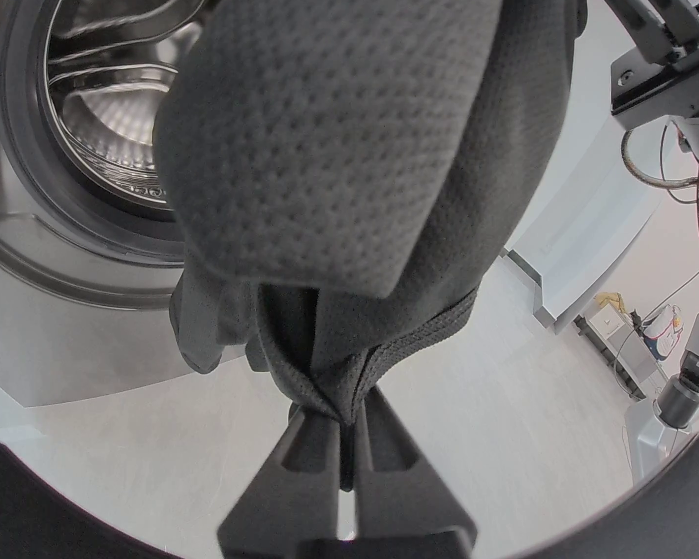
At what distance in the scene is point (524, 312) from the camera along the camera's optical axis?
4.949 feet

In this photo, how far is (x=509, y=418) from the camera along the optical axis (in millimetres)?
738

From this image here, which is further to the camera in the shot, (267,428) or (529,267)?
(529,267)

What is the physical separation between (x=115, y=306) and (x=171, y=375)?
0.231m

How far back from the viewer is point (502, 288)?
160.0cm

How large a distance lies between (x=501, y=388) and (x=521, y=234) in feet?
5.961

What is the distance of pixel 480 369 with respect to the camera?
85.7 centimetres

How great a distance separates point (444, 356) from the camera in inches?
32.08

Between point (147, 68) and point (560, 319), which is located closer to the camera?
point (147, 68)

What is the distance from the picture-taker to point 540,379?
1.014 metres

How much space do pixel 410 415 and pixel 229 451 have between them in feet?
1.362

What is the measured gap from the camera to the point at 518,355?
41.88 inches

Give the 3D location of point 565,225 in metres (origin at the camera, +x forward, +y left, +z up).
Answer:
(1.873, -1.979, 0.420)

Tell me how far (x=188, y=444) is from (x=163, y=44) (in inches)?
24.29

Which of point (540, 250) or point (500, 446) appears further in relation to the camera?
point (540, 250)

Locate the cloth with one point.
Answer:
[361,109]

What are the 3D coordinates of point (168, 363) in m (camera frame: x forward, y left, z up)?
(0.335, 0.271, -0.136)

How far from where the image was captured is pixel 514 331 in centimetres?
122.3
